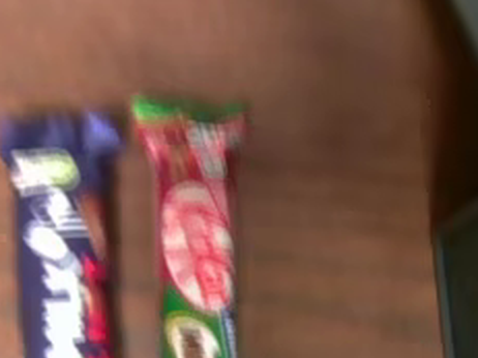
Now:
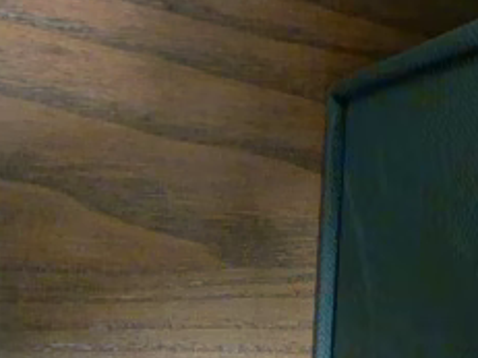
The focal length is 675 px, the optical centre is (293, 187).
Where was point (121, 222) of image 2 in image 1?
[327, 322]
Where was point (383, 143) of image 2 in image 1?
[464, 258]
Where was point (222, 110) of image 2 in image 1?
[374, 255]
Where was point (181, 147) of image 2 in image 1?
[354, 278]
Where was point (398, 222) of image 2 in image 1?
out of view
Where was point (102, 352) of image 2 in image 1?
out of view
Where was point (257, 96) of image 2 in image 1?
[392, 244]
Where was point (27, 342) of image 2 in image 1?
out of view
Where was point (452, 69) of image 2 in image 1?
out of view
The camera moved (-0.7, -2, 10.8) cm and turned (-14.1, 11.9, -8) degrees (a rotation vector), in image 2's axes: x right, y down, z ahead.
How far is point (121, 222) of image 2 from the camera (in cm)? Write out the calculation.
Same point in image 1: (327, 322)
Lens distortion: small
With the camera's turn undone = (327, 322) rotated by (14.1, -11.9, 8) degrees = (179, 148)
Parallax in y = 148 - 222 = -74 px
Pixels from centre = 148 - 187 = -39 px
Depth = (focal length × move down - pixels from centre × move ahead) / parallax = (675 × (-2) - (-39) × 10.8) / (-74) = (-1350 - (-421.2)) / (-74) = -928.8 / (-74) = 12.6 cm
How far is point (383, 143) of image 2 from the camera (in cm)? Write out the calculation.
Same point in image 1: (464, 258)
Lens distortion: small
With the camera's turn undone = (464, 258) rotated by (14.1, -11.9, 8) degrees = (321, 104)
Parallax in x = 321 - 383 = -62 px
Pixels from centre = 321 - 293 = 28 px
Depth = (focal length × move right - pixels from centre × move ahead) / parallax = (675 × (-0.7) - 28 × 10.8) / (-62) = (-472.5 - 302.4) / (-62) = -774.9 / (-62) = 12.5 cm
